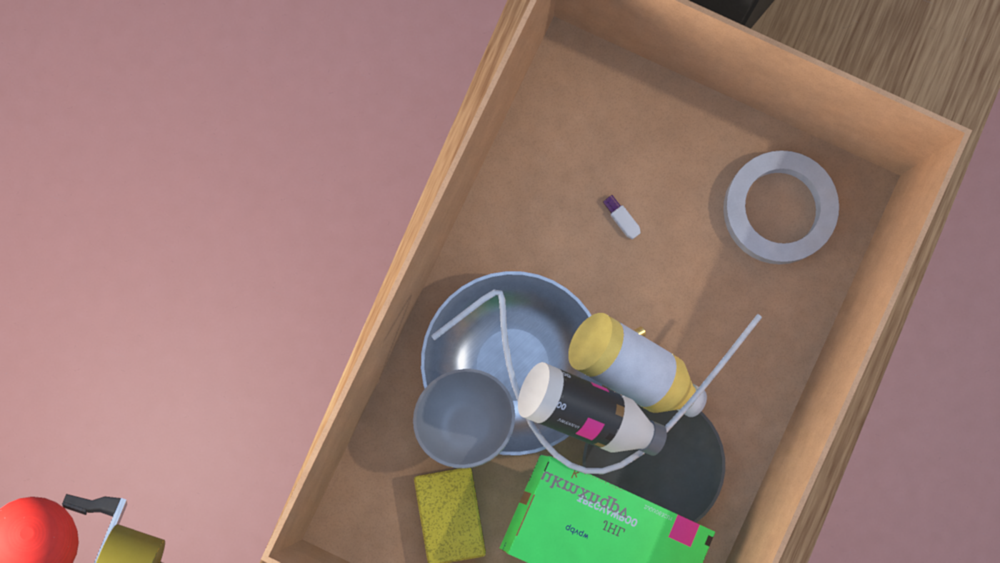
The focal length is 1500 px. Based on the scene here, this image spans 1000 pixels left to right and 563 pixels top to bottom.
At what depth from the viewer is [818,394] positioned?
56.07 inches

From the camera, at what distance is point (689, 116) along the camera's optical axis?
153.9cm

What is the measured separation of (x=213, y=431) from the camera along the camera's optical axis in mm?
2331

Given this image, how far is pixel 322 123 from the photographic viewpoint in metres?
2.380

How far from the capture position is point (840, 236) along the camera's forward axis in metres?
1.526

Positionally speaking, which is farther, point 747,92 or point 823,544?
point 823,544

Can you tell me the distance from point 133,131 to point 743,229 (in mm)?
1217

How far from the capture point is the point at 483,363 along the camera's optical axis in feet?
4.955

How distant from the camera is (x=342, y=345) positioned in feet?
7.689

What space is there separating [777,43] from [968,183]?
3.782 feet

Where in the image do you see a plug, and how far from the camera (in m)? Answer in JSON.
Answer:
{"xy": [622, 218], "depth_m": 1.516}

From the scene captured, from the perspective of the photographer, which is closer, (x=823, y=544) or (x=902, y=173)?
(x=902, y=173)

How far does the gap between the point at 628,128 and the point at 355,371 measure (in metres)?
0.424

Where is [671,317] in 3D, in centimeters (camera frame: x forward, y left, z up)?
(151.8, -17.3, -3.6)

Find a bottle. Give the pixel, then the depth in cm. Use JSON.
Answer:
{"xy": [633, 366], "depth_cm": 138.2}

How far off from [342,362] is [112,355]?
35.9 cm

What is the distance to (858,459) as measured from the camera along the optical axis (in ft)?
7.619

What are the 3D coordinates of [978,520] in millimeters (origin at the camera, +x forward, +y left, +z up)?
(2312, -736, -368)
